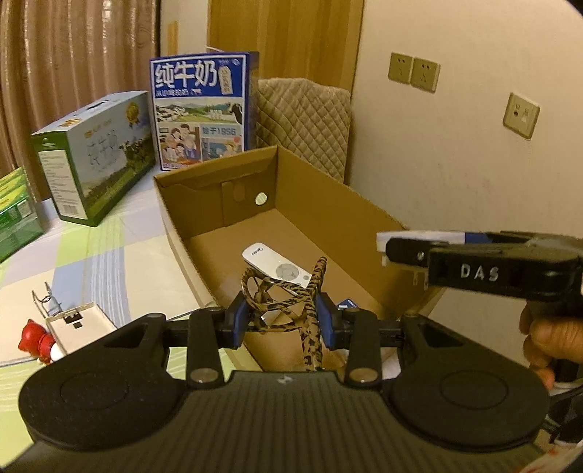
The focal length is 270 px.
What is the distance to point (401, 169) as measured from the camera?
2.560 ft

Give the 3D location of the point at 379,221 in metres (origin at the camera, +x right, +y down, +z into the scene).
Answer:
(0.112, -0.013, 0.310)

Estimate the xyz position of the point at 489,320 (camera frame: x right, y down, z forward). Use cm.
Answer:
(61.4, 26.5, 61.6)

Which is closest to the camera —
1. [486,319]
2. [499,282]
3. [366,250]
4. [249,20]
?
[499,282]

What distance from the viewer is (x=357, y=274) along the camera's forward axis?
38.0cm

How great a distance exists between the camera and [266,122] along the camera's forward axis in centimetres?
66.7

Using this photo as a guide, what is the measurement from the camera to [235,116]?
51.1cm

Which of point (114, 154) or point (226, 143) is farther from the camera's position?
point (226, 143)

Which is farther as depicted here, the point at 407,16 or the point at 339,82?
the point at 339,82

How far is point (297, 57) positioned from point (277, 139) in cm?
25.3

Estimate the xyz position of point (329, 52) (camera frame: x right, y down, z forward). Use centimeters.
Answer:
(13.7, -54.4, 69.0)

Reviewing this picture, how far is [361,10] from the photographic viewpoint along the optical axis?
0.633 meters

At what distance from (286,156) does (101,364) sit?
0.406 meters

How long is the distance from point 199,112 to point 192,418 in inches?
22.43

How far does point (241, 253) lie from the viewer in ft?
1.370

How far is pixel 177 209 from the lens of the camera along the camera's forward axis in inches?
15.33

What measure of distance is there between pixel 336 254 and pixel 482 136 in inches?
20.12

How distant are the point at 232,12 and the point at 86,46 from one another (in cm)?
94.1

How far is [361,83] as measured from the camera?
2.573ft

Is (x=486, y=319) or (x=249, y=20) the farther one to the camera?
(x=486, y=319)

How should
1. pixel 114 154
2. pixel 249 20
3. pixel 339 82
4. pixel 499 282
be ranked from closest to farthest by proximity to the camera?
1. pixel 499 282
2. pixel 114 154
3. pixel 249 20
4. pixel 339 82

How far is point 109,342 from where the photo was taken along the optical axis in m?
0.068

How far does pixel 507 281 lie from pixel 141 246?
469 mm
